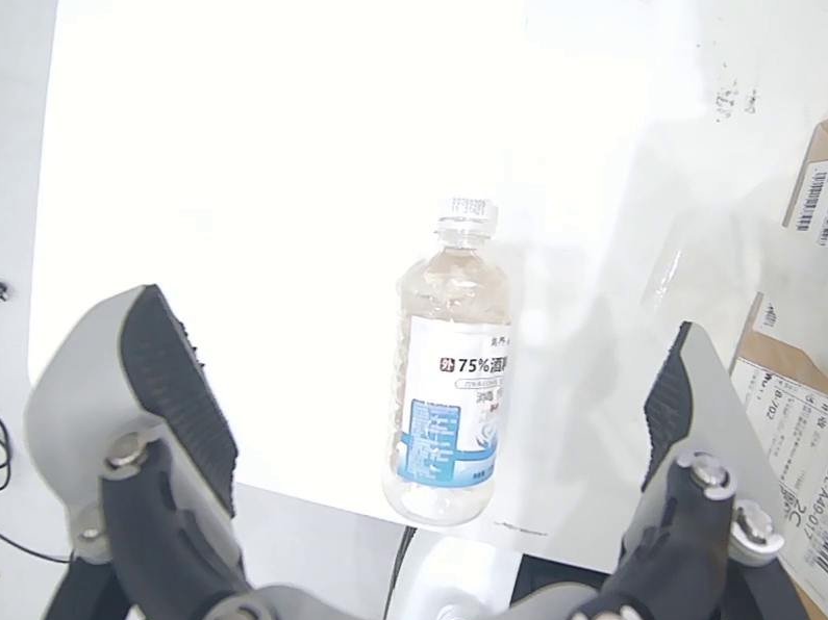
Q1. From end to end, how long is the bottle at (452, 354) in cm?
A1. 18.1

Q2. How wide is the bottle at (452, 354) from the gripper's point of view in cm?
A2. 5.8

